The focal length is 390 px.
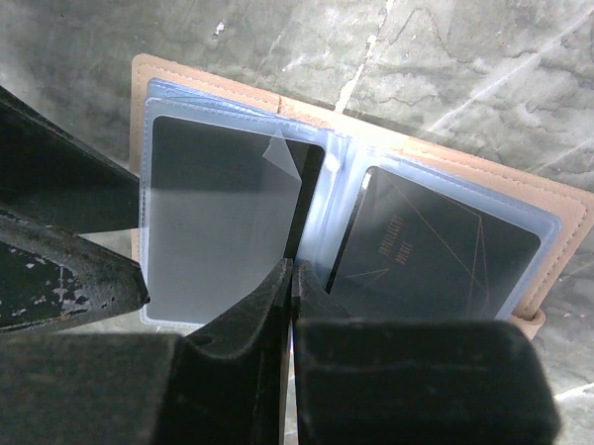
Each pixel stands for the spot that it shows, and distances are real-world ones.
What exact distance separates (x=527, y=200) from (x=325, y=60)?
7.5 centimetres

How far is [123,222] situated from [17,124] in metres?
0.04

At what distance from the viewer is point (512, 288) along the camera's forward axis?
11.2 cm

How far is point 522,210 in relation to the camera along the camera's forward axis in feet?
0.34

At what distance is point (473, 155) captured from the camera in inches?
4.50

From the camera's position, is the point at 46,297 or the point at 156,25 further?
the point at 156,25

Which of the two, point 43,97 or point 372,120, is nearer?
point 372,120

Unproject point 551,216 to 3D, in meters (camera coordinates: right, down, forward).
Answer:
(0.069, -0.002, 0.102)

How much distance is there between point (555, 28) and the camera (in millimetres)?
98

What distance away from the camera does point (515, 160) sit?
11.3cm

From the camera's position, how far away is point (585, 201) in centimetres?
10.9

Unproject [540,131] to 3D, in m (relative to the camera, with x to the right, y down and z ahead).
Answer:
(0.069, -0.026, 0.108)

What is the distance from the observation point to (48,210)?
0.13 metres

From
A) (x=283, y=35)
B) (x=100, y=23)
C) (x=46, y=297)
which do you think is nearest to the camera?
(x=46, y=297)

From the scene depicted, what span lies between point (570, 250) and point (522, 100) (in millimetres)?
48

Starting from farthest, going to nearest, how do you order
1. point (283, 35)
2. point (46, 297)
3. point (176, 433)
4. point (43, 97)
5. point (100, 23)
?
point (43, 97) → point (100, 23) → point (283, 35) → point (46, 297) → point (176, 433)

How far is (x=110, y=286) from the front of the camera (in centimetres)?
9.5

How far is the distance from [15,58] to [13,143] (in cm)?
7.4

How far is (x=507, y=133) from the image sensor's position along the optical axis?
11.1 centimetres

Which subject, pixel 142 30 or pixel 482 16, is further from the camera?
pixel 142 30

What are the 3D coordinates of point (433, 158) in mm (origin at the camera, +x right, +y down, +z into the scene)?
(41, -19, 115)

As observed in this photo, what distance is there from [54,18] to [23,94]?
0.133 feet
